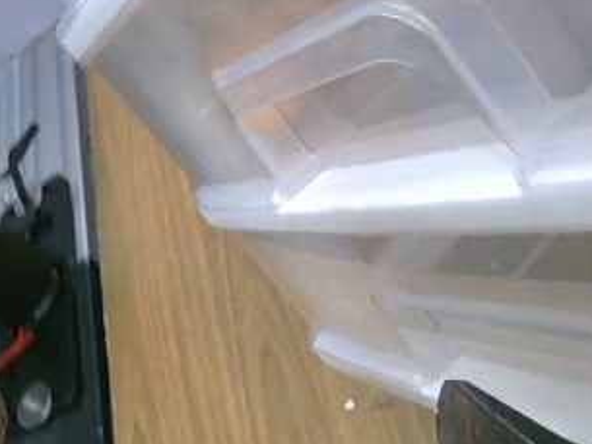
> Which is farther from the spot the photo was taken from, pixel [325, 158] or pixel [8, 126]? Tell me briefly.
My answer is pixel [8, 126].
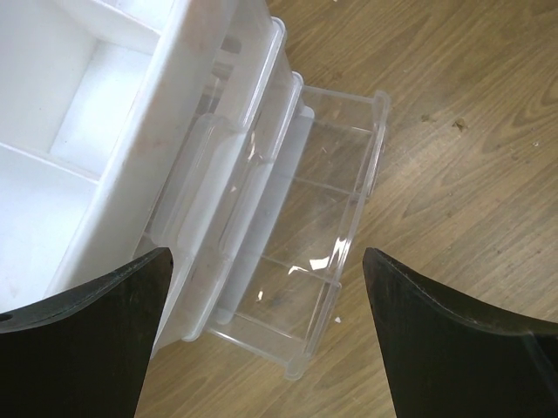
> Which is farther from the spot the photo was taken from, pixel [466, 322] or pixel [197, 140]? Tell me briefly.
My answer is pixel [197, 140].
